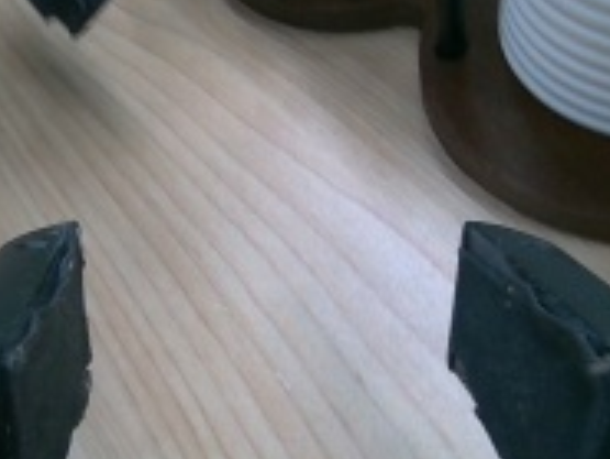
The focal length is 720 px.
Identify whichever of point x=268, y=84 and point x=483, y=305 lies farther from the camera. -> point x=268, y=84
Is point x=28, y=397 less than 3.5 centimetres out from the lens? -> No.
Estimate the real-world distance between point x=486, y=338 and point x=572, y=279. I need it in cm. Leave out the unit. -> 1.4
